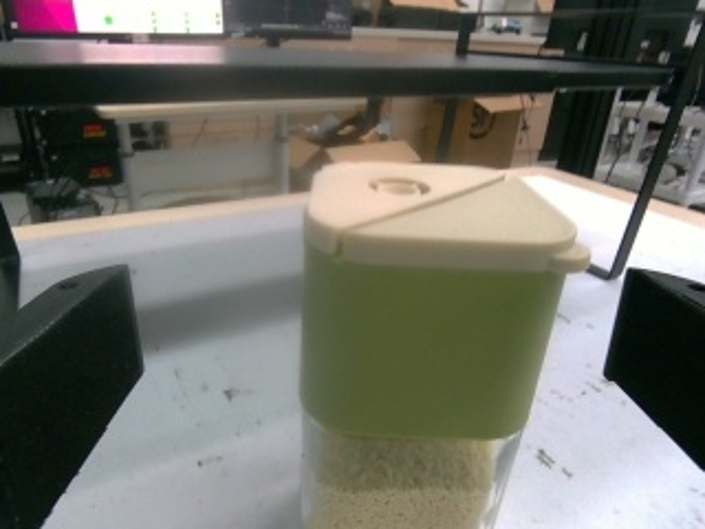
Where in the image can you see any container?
column 430, row 331
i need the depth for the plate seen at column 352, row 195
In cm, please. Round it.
Not found
